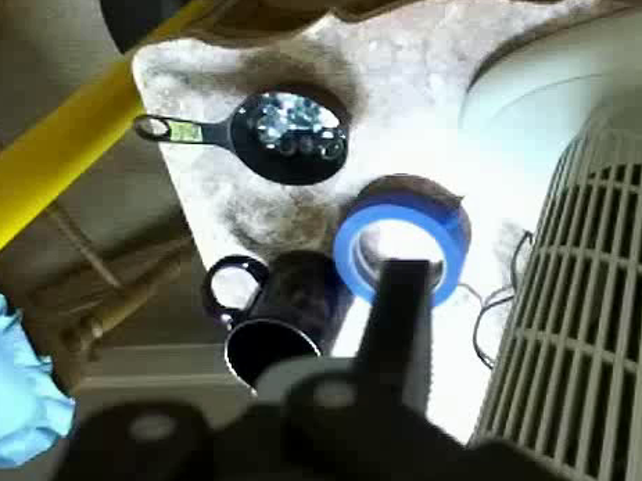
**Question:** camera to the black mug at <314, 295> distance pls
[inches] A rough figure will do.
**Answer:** 33

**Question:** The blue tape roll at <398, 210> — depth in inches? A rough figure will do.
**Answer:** 32

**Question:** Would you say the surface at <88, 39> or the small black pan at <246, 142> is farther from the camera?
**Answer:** surface at <88, 39>

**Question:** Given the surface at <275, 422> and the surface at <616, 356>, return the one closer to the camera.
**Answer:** surface at <275, 422>

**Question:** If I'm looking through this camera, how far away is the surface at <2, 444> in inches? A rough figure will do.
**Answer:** 50

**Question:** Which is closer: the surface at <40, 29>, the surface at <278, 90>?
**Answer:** surface at <278, 90>

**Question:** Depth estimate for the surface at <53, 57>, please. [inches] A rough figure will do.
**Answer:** 61

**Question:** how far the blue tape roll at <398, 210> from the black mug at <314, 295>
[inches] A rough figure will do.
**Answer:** 4

